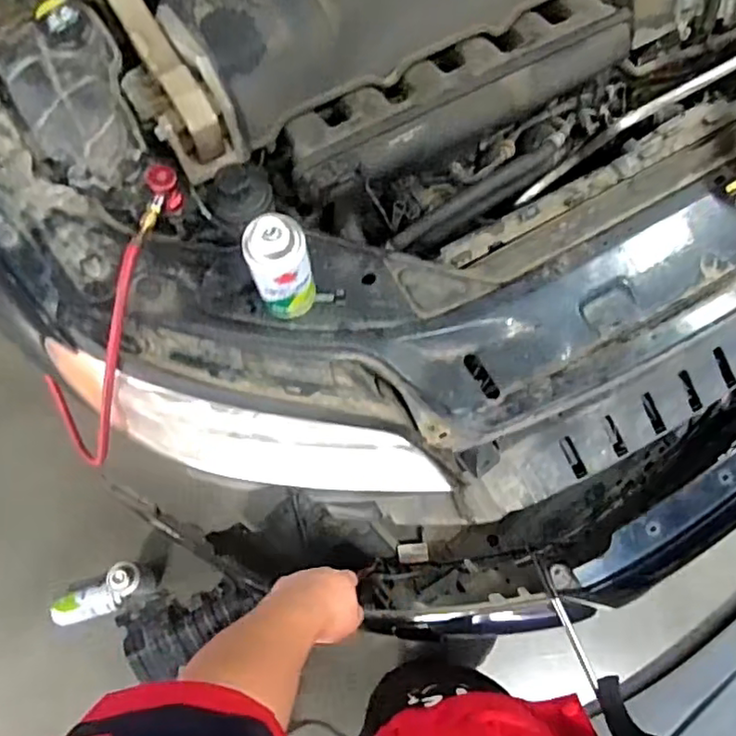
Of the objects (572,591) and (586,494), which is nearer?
(572,591)

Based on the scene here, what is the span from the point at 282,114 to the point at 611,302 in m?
0.490

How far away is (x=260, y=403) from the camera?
770 millimetres

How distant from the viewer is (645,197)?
0.864 m

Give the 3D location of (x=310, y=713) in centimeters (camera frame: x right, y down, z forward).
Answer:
(-12.1, 73.5, 122.6)

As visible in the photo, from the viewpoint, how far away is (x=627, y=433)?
970 millimetres

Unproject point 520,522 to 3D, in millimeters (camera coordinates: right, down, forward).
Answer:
(351, 359, 1341)

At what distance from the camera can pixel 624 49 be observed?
0.931 m

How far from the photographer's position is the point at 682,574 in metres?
1.293

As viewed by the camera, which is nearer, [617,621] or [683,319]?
[683,319]

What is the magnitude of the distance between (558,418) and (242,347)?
0.497 meters

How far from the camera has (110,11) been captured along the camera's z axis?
0.858m

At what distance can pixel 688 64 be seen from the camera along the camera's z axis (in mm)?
1057

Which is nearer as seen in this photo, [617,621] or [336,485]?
[336,485]

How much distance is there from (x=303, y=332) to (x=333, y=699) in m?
0.882

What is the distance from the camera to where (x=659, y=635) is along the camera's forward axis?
1237mm

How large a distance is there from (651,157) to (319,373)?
57.9 cm

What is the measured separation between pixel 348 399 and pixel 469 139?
1.389ft

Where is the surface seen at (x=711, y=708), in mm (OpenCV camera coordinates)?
(753, 748, 1189)

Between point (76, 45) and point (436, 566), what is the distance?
42.14 inches

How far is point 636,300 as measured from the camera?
2.671 feet

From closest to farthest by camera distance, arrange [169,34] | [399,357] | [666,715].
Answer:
1. [399,357]
2. [169,34]
3. [666,715]

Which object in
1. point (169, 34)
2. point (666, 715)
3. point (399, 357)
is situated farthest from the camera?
point (666, 715)
